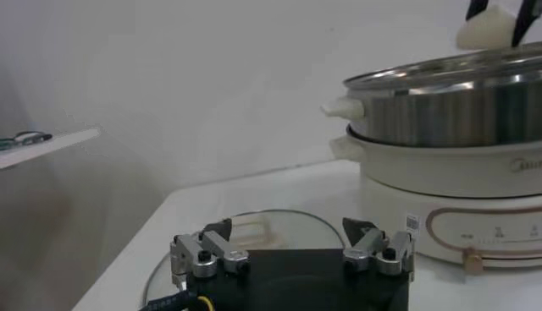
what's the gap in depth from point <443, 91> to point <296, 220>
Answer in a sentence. Point <296, 220> sits deeper in the scene than point <443, 91>, by 22.4 centimeters.
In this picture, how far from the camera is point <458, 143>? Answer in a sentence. The distance between the lens and point <458, 143> is 26.6 centimeters.
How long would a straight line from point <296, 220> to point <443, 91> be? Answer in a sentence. Between point <296, 220> and point <443, 91>, the distance is 30.6 centimeters.
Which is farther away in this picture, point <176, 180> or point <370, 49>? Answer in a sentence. When point <176, 180> and point <370, 49> are compared by camera distance, the farther is point <176, 180>.
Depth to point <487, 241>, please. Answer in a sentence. Point <487, 241> is at a depth of 28.4 centimeters.
